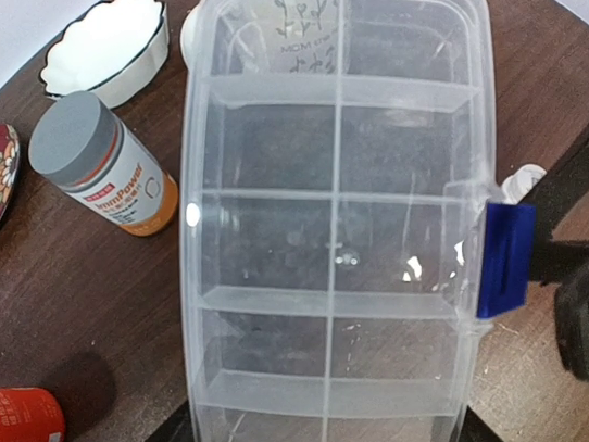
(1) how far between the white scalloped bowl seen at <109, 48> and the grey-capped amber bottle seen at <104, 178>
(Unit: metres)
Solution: The distance from the white scalloped bowl seen at <109, 48> to the grey-capped amber bottle seen at <104, 178> is 0.23 m.
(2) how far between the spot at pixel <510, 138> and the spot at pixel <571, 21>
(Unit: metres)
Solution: The distance from the spot at pixel <510, 138> to the spot at pixel <571, 21> is 0.22 m.
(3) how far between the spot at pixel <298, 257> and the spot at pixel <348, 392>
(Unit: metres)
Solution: The distance from the spot at pixel <298, 257> to the spot at pixel <348, 392> is 0.03 m.
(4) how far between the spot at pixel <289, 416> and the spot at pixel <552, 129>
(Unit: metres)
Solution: The distance from the spot at pixel <289, 416> to the spot at pixel <552, 129> is 0.30 m.
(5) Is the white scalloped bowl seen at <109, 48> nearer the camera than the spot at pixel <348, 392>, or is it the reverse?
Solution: Of the white scalloped bowl seen at <109, 48> and the spot at pixel <348, 392>, the lower depth value goes to the spot at pixel <348, 392>.
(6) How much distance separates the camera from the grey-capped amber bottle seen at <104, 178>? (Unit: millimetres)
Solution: The grey-capped amber bottle seen at <104, 178> sits 180 mm from the camera.
